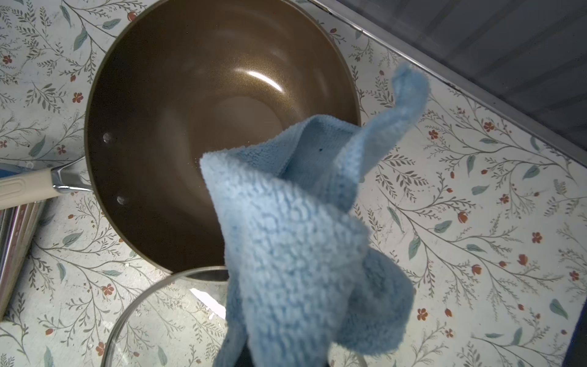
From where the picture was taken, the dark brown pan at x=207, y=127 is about 31 cm away.
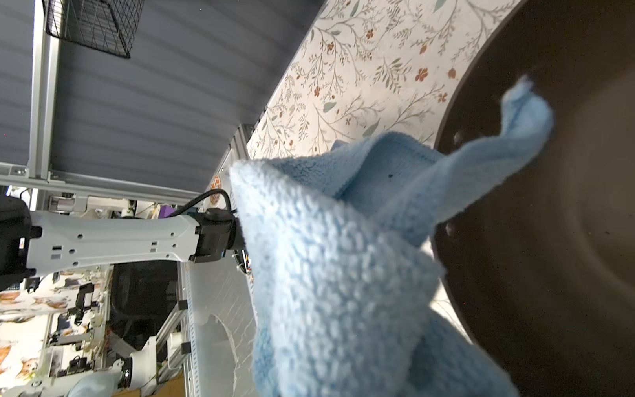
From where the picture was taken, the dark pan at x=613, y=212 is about 19 cm away.
